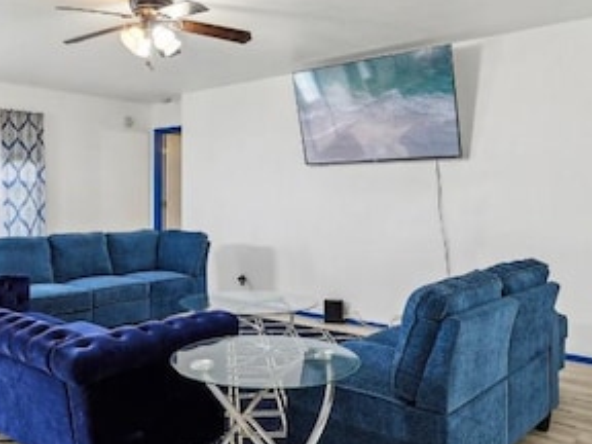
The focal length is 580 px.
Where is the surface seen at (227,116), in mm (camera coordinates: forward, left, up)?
(6502, 790, 1203)

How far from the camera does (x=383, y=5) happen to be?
152 inches

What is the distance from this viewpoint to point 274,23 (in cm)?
420

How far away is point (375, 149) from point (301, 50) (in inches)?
42.8

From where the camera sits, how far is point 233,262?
21.4 ft

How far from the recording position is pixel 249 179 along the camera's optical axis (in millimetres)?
6341

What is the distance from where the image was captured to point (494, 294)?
99.6 inches

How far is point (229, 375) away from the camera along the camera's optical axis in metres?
2.16

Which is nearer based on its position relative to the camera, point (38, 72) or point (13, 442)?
point (13, 442)

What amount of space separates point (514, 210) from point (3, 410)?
376cm

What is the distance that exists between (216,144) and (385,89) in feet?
7.71

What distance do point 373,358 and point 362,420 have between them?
1.04 ft

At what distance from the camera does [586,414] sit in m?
3.43

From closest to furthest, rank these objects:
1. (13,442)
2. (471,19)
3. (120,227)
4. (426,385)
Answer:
1. (426,385)
2. (13,442)
3. (471,19)
4. (120,227)

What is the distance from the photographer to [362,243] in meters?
5.50

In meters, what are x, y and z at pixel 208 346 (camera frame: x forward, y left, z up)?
(2.59, 0.39, -0.55)

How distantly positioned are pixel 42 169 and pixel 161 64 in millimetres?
2126

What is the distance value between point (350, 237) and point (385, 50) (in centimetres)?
173

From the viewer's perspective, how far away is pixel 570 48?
4320mm

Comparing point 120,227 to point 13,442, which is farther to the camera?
point 120,227

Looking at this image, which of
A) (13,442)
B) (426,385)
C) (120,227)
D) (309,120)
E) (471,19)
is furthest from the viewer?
(120,227)

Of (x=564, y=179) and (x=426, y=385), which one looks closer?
(x=426, y=385)

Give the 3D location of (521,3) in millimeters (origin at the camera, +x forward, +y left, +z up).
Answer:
(3855, -1462, 1440)
